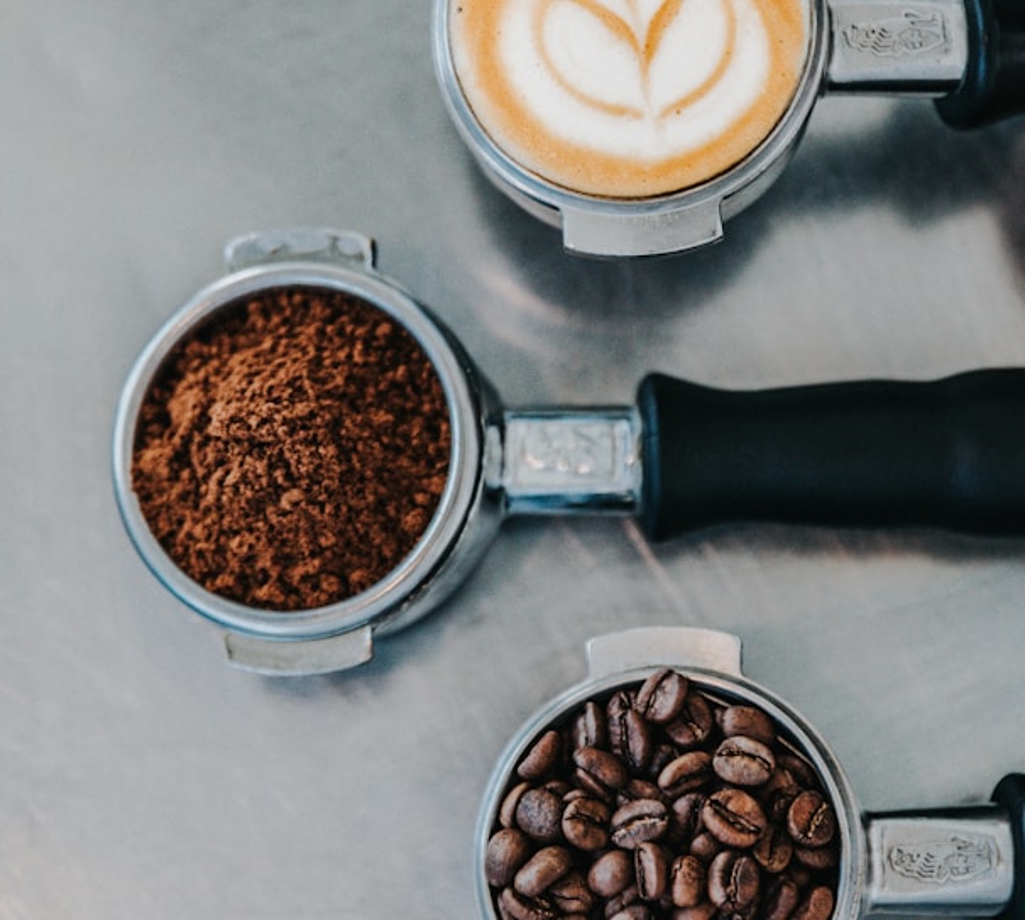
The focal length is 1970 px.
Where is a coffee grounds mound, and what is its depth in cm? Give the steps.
Pixel: (291, 449)
Endpoints: (197, 580), (389, 317)
Size in the image = sqrt((389 - 197)^2 + (580 - 317)^2) = 326 px
True size ≈ 6.0 cm
Distance from the camera = focal length * true size / size in the image = 1970 * 6.0 / 326 = 36.3 cm
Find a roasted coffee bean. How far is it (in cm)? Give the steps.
Pixel: (743, 761)
Endpoints: (712, 756), (775, 766)
Size in the image = sqrt((775 - 712)^2 + (766 - 756)^2) = 64 px
True size ≈ 1.1 cm
Distance from the camera = focal length * true size / size in the image = 1970 * 1.1 / 64 = 33.9 cm
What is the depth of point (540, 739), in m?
0.355
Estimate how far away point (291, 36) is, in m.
0.409
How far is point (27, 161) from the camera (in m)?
0.411
